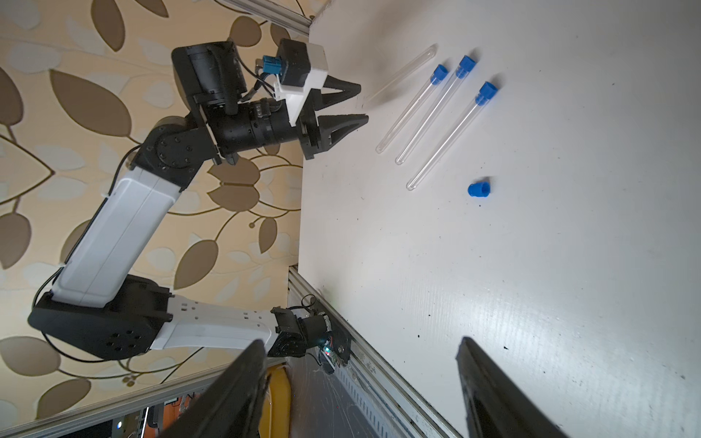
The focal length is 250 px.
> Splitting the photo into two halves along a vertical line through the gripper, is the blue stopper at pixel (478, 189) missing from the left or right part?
left
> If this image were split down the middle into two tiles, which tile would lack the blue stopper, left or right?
left
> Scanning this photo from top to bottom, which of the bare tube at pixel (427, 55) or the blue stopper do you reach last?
the blue stopper
